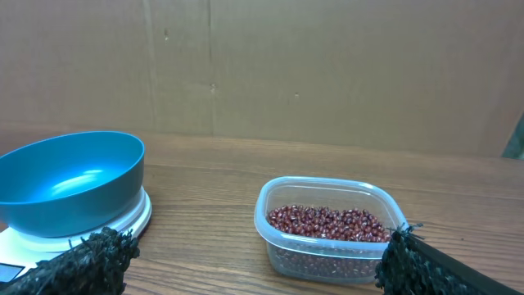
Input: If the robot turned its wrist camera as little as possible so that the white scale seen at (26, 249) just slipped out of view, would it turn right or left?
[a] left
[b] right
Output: [b] right
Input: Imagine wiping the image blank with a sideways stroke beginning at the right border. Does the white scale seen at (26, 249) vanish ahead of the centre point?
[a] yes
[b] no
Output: [b] no
